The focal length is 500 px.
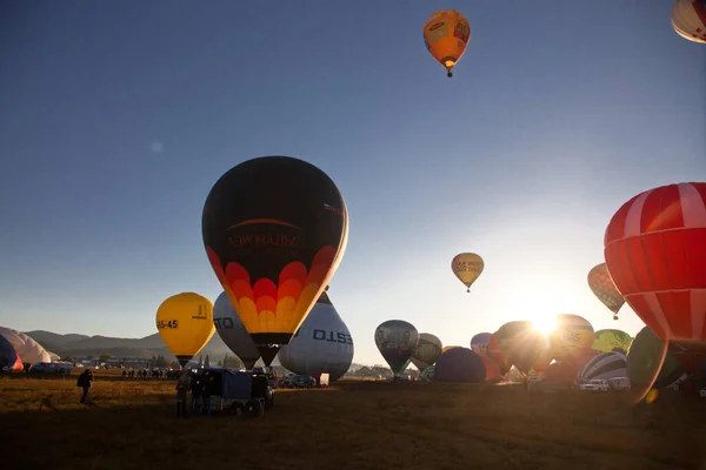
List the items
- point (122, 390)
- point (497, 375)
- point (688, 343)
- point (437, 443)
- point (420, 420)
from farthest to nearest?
point (497, 375), point (122, 390), point (688, 343), point (420, 420), point (437, 443)

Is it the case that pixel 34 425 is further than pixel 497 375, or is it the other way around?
pixel 497 375

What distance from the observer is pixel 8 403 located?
58.3ft

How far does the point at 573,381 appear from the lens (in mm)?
47844

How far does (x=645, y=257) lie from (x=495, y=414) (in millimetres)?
10379

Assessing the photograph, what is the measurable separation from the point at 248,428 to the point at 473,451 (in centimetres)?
635

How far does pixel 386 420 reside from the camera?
17.3 meters

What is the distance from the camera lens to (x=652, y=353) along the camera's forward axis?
25594mm

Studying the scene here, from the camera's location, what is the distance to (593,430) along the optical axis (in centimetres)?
1520

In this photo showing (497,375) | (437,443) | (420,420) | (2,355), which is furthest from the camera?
(497,375)

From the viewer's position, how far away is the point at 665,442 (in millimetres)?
13297

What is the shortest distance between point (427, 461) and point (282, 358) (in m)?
34.7

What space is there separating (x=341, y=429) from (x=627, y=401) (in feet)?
56.7

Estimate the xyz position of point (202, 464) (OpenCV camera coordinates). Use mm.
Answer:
(-2904, 4453, 9711)

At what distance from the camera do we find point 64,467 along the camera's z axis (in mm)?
9047

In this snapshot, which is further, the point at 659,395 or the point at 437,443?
the point at 659,395

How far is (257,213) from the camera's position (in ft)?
72.3

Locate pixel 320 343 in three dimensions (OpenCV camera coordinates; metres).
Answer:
(-2.80, 9.40, 43.34)

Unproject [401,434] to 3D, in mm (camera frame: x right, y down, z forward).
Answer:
(1374, 5612, 14117)

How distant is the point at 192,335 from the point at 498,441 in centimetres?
3423

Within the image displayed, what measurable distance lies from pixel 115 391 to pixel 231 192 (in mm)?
12176

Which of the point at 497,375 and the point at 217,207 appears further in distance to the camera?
the point at 497,375

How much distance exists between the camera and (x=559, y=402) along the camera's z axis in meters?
25.0
